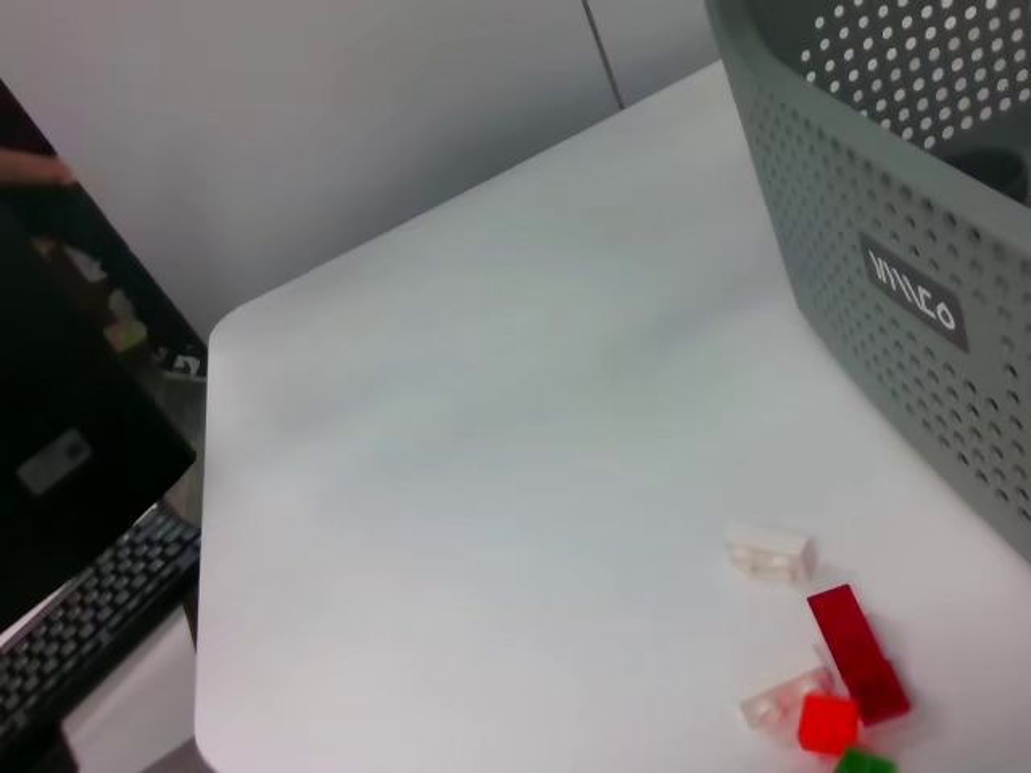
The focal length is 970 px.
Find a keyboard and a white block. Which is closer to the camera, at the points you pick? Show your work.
Keyboard: at (87, 628), depth: about 79.8 cm
White block: at (770, 553), depth: about 36.3 cm
Compare the depths: 36.3 < 79.8
Closer to the camera: white block
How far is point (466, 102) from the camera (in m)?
0.740
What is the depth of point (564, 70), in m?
0.743
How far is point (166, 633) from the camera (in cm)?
79.2
